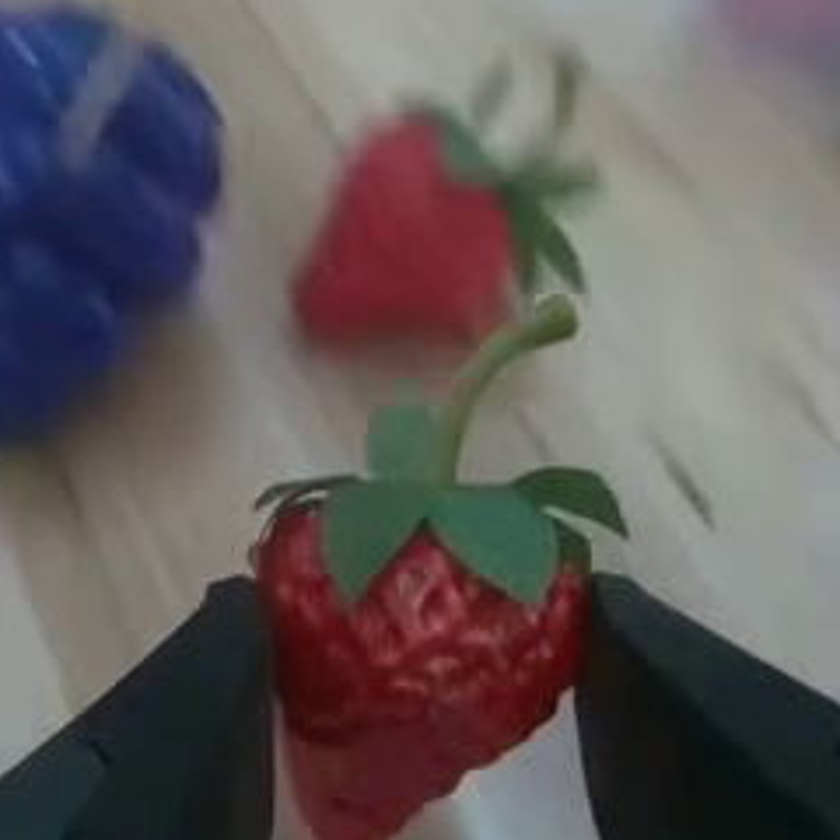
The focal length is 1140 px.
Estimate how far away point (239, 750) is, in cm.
7.8
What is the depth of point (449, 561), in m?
0.101
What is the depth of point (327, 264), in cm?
17.1
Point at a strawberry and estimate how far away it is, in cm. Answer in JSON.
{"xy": [439, 232], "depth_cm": 16.3}
